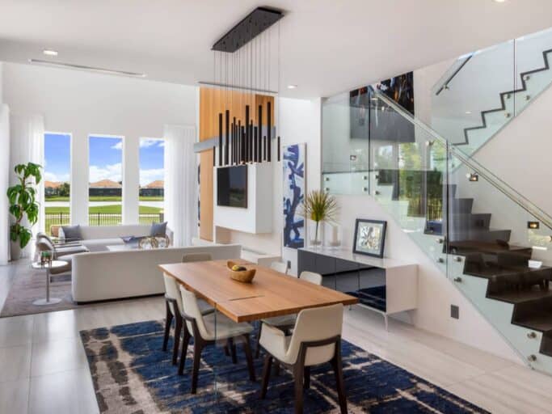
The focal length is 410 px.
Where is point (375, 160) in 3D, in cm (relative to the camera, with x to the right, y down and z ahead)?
(122, -57, 505)

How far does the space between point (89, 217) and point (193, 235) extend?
2597 mm

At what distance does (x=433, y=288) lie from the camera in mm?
4501

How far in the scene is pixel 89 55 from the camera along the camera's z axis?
4200 mm

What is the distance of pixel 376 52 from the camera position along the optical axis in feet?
13.2

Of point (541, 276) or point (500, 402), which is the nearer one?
point (500, 402)

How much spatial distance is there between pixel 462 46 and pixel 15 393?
15.4ft

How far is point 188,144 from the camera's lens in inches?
439

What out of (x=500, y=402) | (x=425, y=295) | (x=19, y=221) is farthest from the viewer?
(x=19, y=221)

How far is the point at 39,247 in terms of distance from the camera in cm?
613

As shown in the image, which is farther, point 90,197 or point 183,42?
point 90,197

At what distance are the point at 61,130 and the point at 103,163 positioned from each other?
47.8 inches

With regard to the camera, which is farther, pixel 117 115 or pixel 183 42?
pixel 117 115

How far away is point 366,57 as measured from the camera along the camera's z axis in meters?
4.17

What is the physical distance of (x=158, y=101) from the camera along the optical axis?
427 inches

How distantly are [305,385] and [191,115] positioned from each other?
30.6 ft

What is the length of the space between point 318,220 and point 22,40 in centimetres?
390

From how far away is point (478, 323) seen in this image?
13.2ft

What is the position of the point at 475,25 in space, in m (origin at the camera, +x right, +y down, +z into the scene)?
(1.60, -1.45, 3.28)

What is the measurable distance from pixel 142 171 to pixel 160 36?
7.77m

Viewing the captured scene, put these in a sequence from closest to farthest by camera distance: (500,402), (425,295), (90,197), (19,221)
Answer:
1. (500,402)
2. (425,295)
3. (19,221)
4. (90,197)

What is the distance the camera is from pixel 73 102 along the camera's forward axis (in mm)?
9811

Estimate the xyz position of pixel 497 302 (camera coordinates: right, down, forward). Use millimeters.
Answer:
(2036, 880, 3769)
